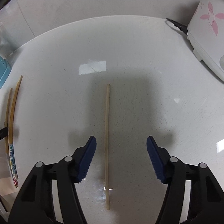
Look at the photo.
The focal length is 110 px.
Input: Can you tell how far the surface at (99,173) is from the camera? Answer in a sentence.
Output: Along the camera's viewing axis, the surface at (99,173) is 5.0 in out.
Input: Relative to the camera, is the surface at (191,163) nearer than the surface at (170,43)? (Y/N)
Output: Y
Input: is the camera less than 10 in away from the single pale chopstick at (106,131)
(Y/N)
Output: Y
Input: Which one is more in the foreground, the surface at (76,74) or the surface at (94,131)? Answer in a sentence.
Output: Of the surface at (76,74) and the surface at (94,131), the one in front from the camera's view is the surface at (94,131).
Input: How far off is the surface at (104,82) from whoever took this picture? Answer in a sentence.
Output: The distance from the camera to the surface at (104,82) is 6.4 in.
